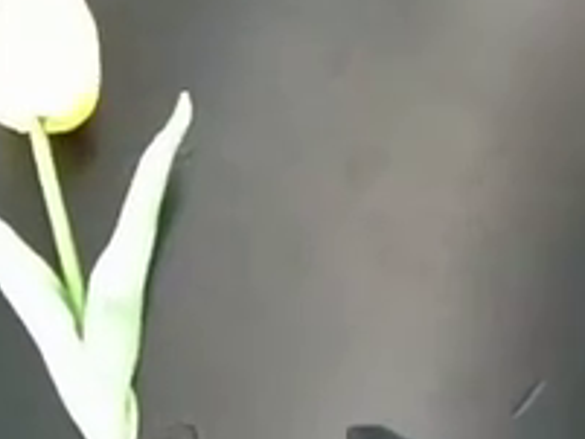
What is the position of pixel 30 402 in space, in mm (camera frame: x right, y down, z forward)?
(-71, 49, 245)

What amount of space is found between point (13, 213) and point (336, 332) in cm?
10.0

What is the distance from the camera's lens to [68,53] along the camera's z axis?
271 millimetres

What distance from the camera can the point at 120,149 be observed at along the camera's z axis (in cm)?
28.7

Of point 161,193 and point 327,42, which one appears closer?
point 161,193

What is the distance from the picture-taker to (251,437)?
250 millimetres

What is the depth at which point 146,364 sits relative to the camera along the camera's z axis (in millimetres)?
255

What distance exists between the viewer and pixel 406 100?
311 mm

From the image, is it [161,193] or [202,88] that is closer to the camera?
[161,193]

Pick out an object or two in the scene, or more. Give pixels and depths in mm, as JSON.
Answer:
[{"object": "yellow tulip", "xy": [42, 56], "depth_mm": 268}]

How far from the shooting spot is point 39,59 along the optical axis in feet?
0.879

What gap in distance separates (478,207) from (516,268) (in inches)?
0.87

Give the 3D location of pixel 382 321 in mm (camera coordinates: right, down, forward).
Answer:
(25, 29, 272)

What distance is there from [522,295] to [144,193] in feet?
0.374

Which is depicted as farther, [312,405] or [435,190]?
[435,190]

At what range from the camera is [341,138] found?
0.984ft

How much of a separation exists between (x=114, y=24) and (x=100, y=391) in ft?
0.419

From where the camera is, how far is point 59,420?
0.801 ft
